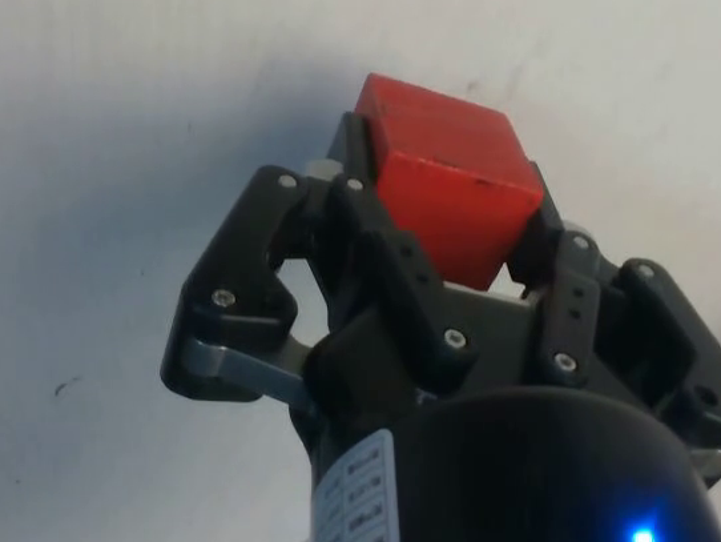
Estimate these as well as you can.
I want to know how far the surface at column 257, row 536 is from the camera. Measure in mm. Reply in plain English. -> The depth is 460mm.
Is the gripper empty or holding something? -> The gripper is holding a red block between its fingers.
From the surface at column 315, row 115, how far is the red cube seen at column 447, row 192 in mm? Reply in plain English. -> About 130mm apart.
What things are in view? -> Black robot gripper, red block, white surface
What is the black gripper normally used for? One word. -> Grasping
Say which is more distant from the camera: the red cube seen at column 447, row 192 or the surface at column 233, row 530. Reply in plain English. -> The surface at column 233, row 530 is further.
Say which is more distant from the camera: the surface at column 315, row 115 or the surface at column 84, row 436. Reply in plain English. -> The surface at column 84, row 436 sits farther back.
